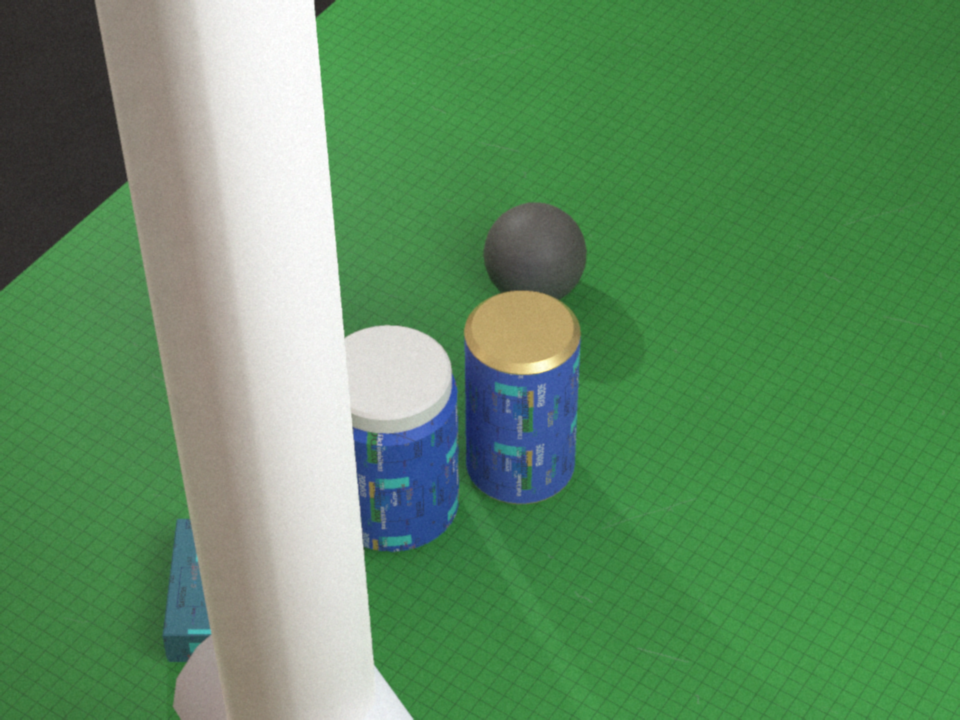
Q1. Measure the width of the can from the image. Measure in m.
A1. 0.06

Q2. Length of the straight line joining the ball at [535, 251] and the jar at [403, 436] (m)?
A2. 0.21

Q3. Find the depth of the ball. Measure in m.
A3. 1.35

